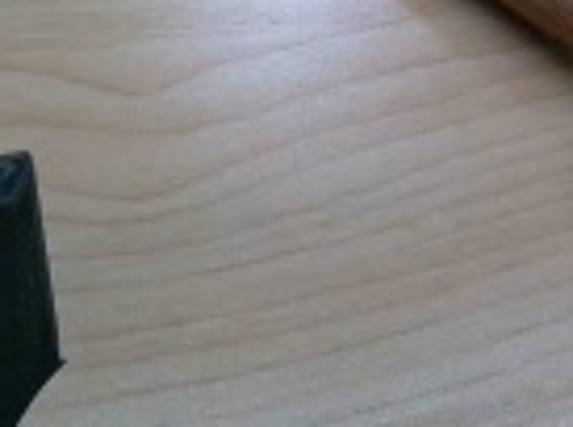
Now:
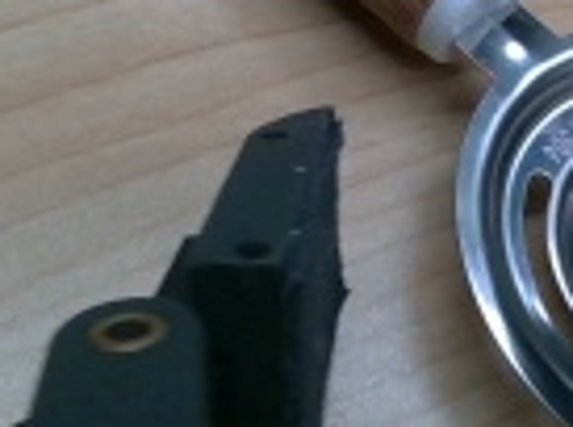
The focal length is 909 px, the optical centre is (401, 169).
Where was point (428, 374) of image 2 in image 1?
out of view
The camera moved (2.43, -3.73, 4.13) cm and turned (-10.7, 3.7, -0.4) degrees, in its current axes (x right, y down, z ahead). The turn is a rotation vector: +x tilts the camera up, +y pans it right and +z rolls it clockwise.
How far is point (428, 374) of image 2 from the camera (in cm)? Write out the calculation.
In image 1: out of view, so can't triangulate
Depth by eye: about 11.5 cm
